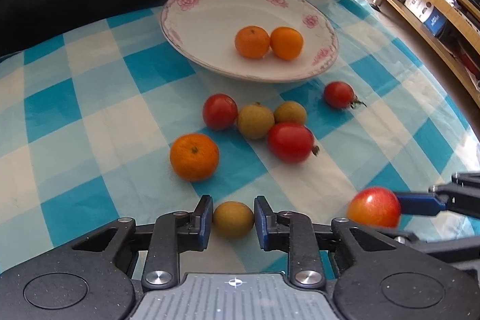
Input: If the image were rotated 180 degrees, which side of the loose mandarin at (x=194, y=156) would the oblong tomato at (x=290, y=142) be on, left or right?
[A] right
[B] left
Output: B
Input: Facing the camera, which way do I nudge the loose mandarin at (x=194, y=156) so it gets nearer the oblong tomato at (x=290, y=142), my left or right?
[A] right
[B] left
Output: B
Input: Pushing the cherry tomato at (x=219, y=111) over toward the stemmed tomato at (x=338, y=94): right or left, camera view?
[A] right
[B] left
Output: A
